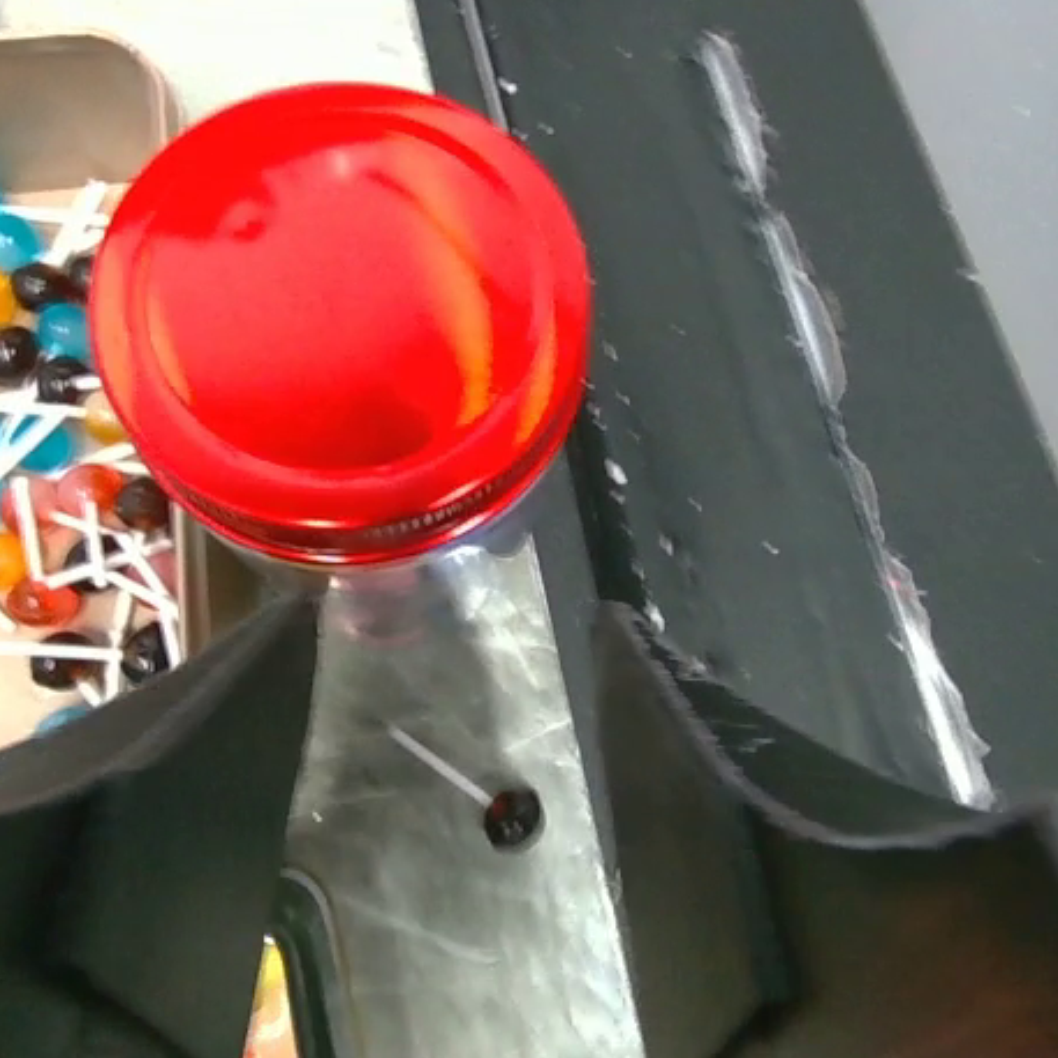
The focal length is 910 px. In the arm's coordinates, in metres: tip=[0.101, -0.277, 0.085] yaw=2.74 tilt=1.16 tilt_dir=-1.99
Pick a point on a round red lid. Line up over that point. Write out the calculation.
Round red lid: at (341, 309)
Where the gripper would land: (461, 670)
Gap right in the picture: about -0.014 m
Gap up in the picture: about 0.034 m
Picture right, in the arm's axes = (cos(yaw), sin(yaw)) = (cos(2.74), sin(2.74)) = (-0.920, 0.391)
Picture up, in the arm's axes = (-sin(yaw), cos(yaw)) = (-0.391, -0.920)
Move = gap right * picture right + gap up * picture up = -0.014 * (-0.920, 0.391) + 0.034 * (-0.391, -0.920) = (0.000, -0.037) m
Goal = tip + move = (0.101, -0.277) + (0.000, -0.037) = (0.101, -0.314) m
Distance to move = sqrt(0.000^2 + (-0.037)^2) = 0.037 m
Lined up to begin with (within 0.02 m)? 0.037 >= 0.02, so no
